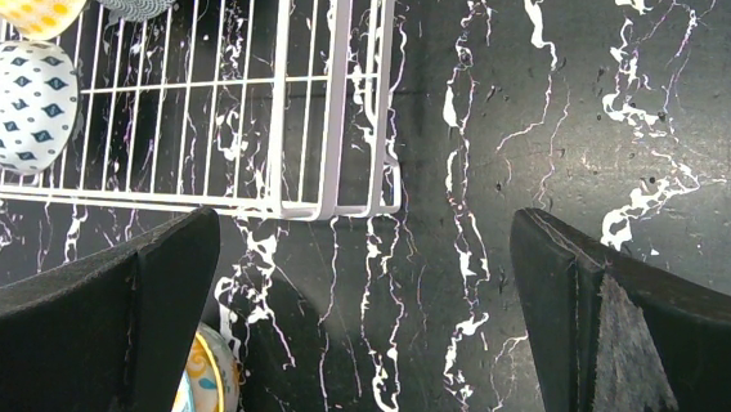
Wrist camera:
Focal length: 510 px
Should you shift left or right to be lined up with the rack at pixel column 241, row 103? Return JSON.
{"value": "left"}
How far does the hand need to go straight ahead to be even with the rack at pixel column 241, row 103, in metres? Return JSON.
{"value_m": 0.211}
